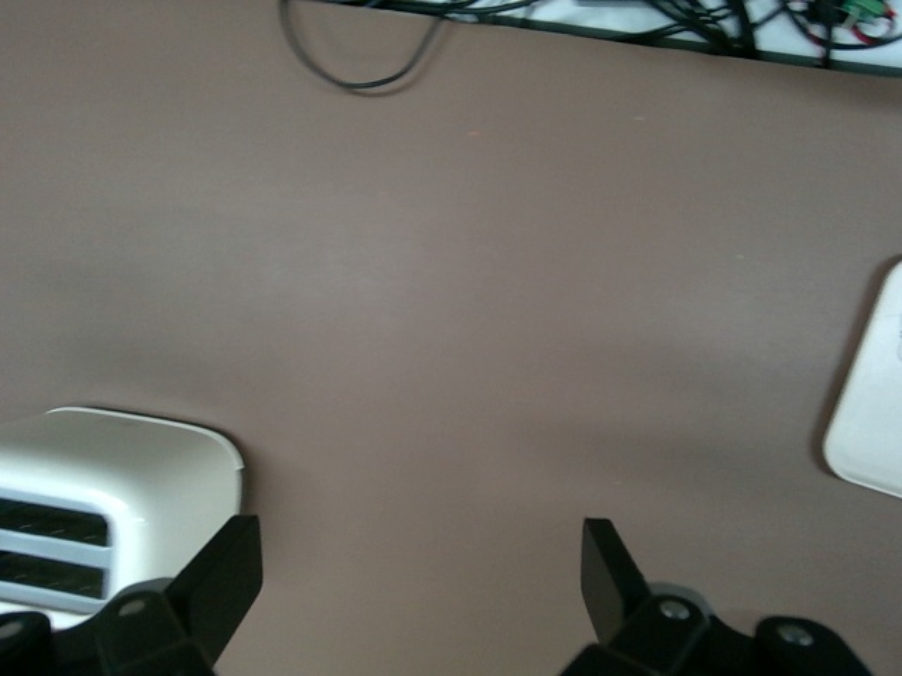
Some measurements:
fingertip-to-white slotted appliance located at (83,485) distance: 36.4 cm
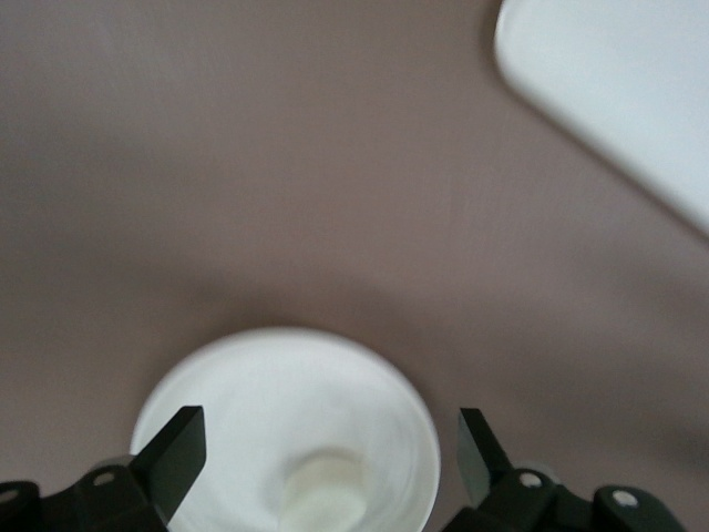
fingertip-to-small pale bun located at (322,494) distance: 14.5 cm
